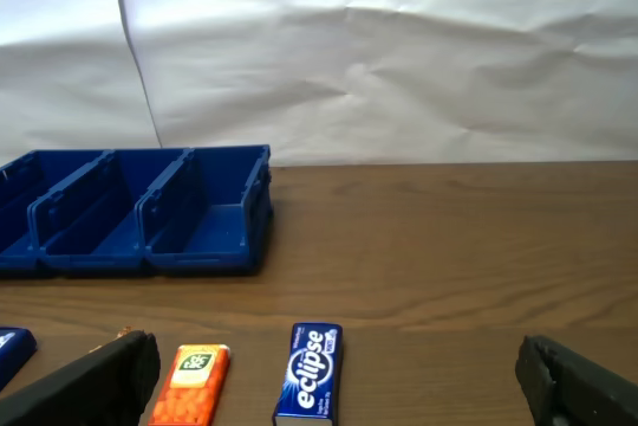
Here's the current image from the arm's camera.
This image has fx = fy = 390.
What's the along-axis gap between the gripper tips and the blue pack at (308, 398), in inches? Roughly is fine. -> 4in
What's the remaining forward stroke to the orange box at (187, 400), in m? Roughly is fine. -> 0.09m
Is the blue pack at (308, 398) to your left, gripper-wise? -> yes
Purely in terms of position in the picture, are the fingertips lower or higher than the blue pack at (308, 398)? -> higher
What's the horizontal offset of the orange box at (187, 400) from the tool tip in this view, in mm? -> 103mm left
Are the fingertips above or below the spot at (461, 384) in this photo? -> above
